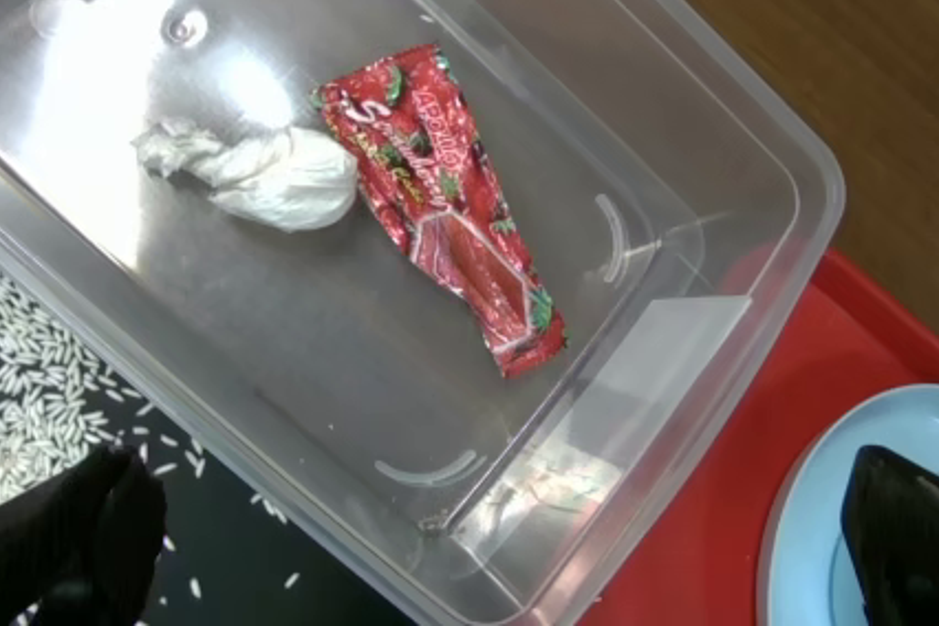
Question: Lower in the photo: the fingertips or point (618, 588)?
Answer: Point (618, 588) is lower in the photo.

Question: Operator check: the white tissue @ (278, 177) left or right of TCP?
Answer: The white tissue @ (278, 177)? left.

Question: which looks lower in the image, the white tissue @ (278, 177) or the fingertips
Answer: The fingertips are lower in the image.

